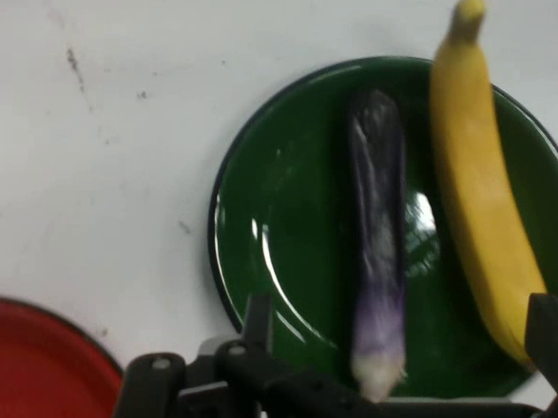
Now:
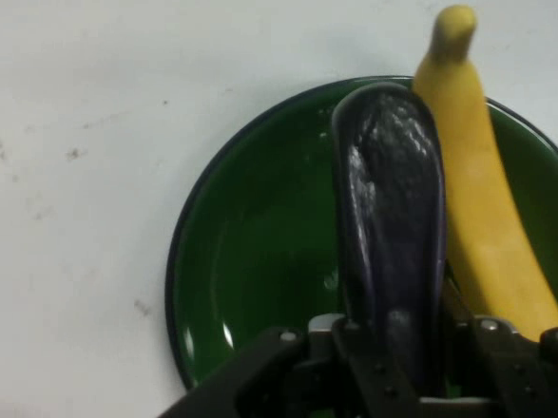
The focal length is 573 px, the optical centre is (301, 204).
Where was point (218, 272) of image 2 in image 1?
[251, 202]
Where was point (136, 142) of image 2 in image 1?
[194, 91]
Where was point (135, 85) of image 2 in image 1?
[199, 46]
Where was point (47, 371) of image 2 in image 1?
[99, 267]
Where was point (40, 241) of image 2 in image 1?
[106, 162]
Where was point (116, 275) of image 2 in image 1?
[165, 196]
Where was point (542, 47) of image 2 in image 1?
[547, 54]
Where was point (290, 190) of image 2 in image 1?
[318, 144]
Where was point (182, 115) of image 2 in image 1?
[236, 74]
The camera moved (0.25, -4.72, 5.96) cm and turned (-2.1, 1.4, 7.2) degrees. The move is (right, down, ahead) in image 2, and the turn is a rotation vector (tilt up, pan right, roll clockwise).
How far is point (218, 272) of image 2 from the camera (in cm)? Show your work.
Same point in image 1: (251, 202)
Lens distortion: small
With the camera's turn undone = (251, 202) rotated by (2.1, -1.4, -7.2) degrees = (236, 188)
Shift in y = 188 − 272 = -84 px
Pixels from centre = 188 − 204 = -16 px
Depth = (focal length × move down − pixels from centre × move ahead) ÷ shift = (573 × (-4.72) − (-16) × 5.96) ÷ (-84) = (-2704.56 − (-95.36)) ÷ (-84) = -2609.2 ÷ (-84) = 31.1 cm
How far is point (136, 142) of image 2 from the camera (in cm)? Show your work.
Same point in image 1: (194, 91)
Lens distortion: small
With the camera's turn undone = (194, 91) rotated by (2.1, -1.4, -7.2) degrees = (164, 84)
Shift in y = 84 − 142 = -58 px
Pixels from centre = 84 − 204 = -120 px
Depth = (focal length × move down − pixels from centre × move ahead) ÷ shift = (573 × (-4.72) − (-120) × 5.96) ÷ (-58) = (-2704.56 − (-715.2)) ÷ (-58) = -1989.36 ÷ (-58) = 34.3 cm
